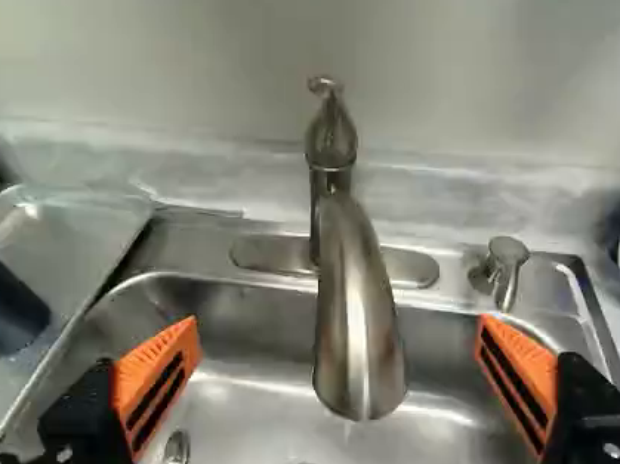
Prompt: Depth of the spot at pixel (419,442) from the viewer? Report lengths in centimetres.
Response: Somewhere near 47.7 centimetres.

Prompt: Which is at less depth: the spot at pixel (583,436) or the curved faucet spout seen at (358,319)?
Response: Should be the spot at pixel (583,436).

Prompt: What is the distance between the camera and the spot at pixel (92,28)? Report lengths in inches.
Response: I'd say 15.8 inches.

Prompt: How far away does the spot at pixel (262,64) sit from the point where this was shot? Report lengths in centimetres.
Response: Looks like 39.1 centimetres.

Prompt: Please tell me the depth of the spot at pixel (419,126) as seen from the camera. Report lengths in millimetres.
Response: That's 405 millimetres.

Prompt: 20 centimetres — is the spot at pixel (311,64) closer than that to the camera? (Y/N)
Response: N

